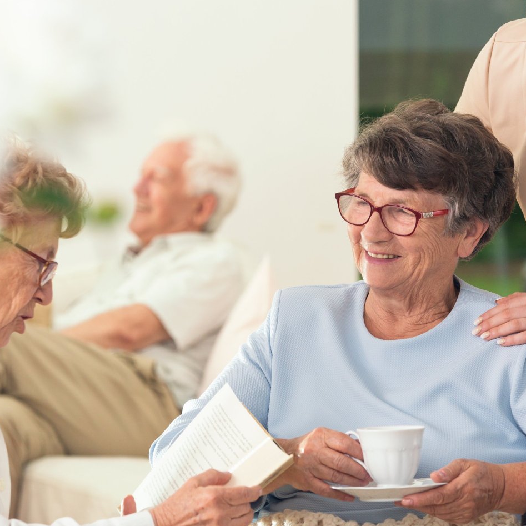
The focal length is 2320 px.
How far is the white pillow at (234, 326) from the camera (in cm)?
460.5
